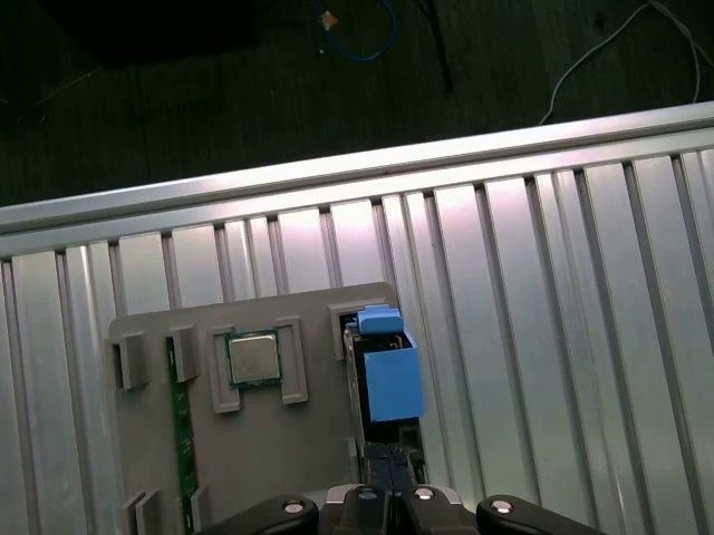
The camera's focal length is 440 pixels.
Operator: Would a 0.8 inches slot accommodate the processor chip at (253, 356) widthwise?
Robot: no
